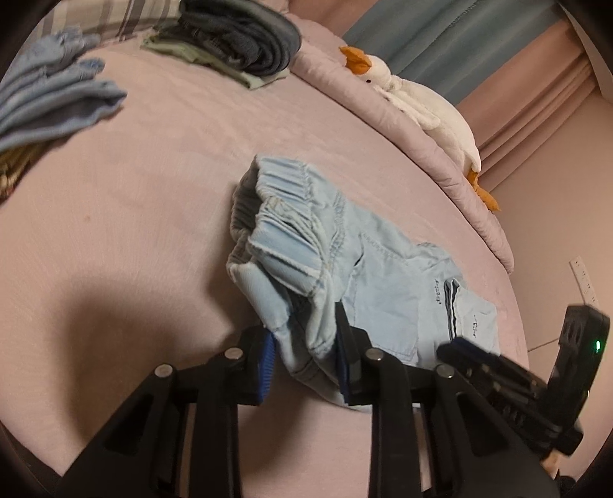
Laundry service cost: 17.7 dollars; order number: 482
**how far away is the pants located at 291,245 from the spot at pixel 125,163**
About 13.0 cm, straight-line.

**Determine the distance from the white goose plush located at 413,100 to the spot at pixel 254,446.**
84.8 cm

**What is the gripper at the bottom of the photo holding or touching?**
It is gripping a light blue denim garment.

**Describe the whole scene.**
A black gripper has hold of a light blue denim garment on a pink, padded surface that looks like a bed. Folded clothes are stacked at the upper left, and a white goose plush lies near the top. A second black gripper or robot part is at the right, and pink and blue-grey curtains hang in the background.

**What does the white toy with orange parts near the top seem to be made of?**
It seems to be made of soft plush fabric.

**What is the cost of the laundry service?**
17.7 dollars

